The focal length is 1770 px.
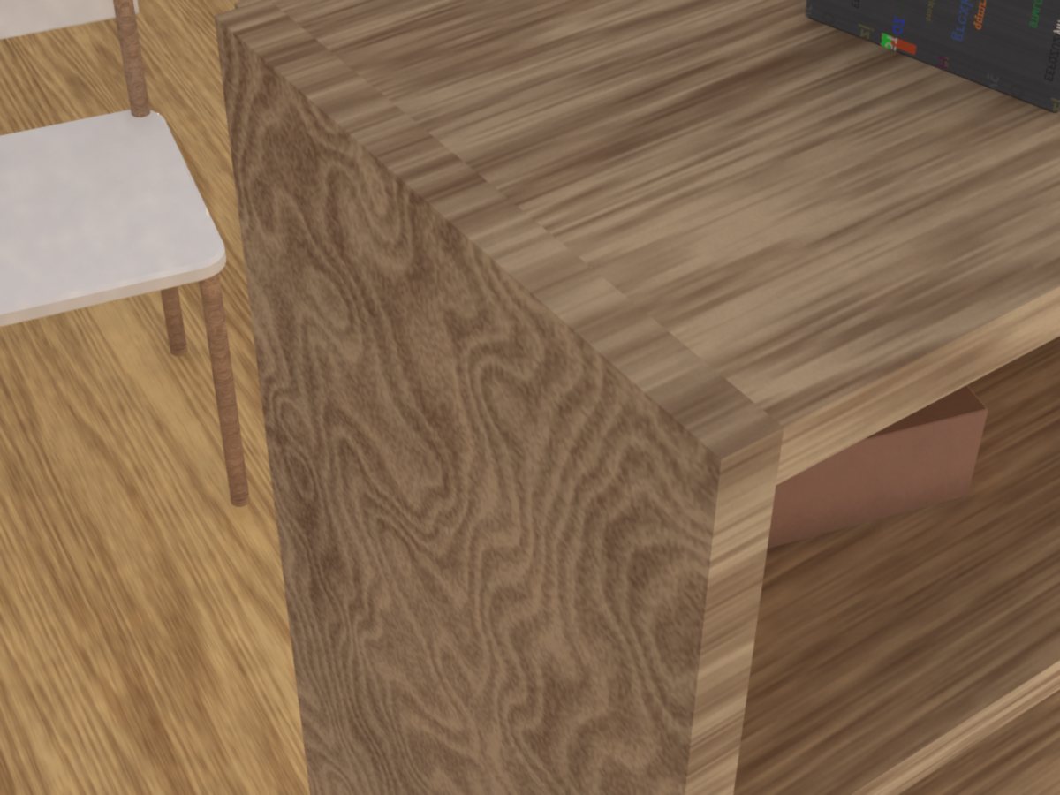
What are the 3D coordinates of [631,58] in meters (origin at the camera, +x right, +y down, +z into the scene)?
(0.024, -0.080, 0.415)

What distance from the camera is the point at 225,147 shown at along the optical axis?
133.35 inches

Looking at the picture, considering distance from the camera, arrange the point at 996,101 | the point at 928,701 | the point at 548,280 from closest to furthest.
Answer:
the point at 548,280 < the point at 996,101 < the point at 928,701

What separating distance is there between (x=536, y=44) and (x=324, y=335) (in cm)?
9.1

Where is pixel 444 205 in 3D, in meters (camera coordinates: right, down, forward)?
(-0.018, -0.040, 0.369)

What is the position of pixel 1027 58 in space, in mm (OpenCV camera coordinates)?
(111, -76, 395)

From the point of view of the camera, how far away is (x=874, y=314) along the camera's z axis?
1.127ft

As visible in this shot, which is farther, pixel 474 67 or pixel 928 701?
pixel 928 701

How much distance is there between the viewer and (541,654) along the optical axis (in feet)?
1.349

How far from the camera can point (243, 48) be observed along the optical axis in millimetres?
421

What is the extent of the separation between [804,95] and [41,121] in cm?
324.8

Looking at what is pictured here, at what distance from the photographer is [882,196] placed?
1.226 ft

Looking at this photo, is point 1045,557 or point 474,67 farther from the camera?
point 1045,557

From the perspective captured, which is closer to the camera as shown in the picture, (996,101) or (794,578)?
(996,101)

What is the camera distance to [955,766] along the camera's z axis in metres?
0.611

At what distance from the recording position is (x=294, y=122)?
16.23 inches

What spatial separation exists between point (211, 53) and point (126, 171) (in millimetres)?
1211

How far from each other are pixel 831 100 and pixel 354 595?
20.2cm

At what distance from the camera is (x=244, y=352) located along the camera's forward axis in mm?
2929

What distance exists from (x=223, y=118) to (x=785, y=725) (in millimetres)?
3154

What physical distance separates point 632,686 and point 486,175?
0.114m

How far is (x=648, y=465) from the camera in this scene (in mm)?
334

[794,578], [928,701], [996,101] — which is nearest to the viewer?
[996,101]
